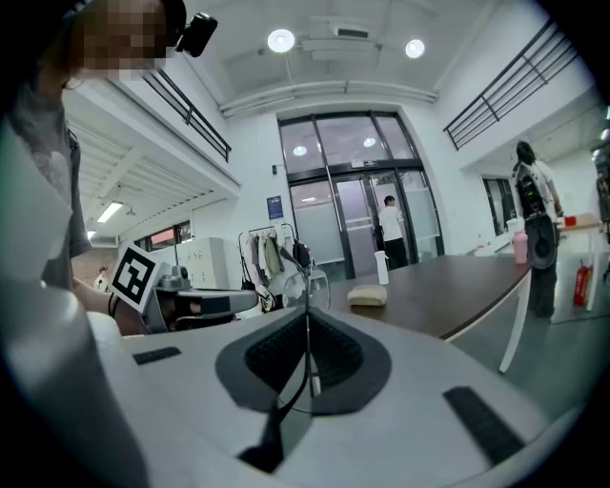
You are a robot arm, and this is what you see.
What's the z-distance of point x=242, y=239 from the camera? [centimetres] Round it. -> Around 258 centimetres.
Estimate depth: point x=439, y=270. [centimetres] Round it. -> Around 69 centimetres.
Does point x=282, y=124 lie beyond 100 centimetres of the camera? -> Yes.
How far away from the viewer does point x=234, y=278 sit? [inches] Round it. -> Around 111 inches.
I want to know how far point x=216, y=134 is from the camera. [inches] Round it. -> Around 91 inches.
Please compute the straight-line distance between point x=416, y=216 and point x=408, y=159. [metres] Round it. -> Around 1.47 metres.
